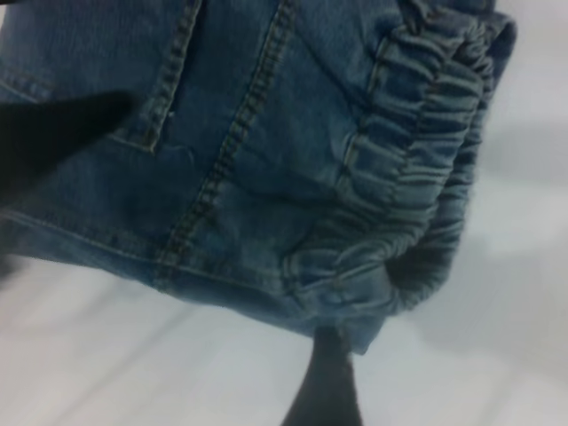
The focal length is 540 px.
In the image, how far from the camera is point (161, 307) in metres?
0.334

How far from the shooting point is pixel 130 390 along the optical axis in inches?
13.28

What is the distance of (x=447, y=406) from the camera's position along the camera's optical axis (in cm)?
28.3

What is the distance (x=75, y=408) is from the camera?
1.145ft

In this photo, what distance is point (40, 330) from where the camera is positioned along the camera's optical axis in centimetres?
35.4

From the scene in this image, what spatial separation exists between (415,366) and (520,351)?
2.04 inches

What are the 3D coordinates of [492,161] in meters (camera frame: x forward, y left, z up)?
(0.275, -0.108, 0.028)

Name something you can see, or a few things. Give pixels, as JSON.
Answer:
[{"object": "waistband", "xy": [427, 168]}]

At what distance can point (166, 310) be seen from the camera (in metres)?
0.334

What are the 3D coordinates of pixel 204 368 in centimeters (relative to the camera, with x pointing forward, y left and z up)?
(32.5, 4.5, -9.1)

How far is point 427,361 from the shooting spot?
28.5 centimetres

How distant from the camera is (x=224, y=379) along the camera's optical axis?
0.322 m

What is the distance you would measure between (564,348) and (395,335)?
0.266 feet

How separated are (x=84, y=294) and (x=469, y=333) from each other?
0.759ft

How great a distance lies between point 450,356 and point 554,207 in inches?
3.58
